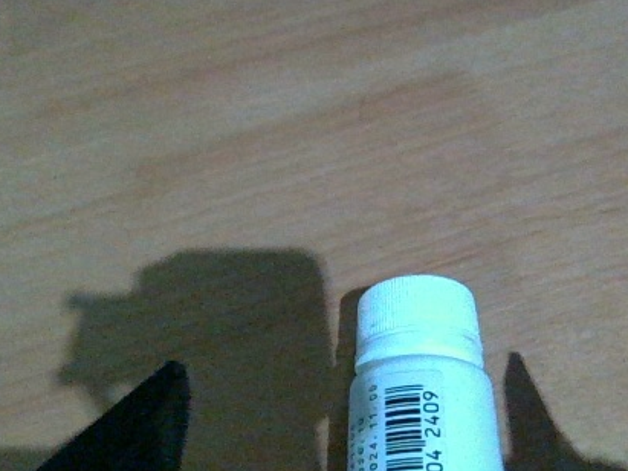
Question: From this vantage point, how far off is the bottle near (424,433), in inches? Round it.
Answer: 4 in.

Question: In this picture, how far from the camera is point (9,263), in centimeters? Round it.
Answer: 17 cm.

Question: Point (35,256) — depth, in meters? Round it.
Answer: 0.17 m.

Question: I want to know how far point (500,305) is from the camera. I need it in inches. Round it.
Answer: 6 in.

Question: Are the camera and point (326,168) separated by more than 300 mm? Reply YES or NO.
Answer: NO.

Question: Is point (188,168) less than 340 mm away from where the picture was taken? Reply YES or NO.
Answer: YES.

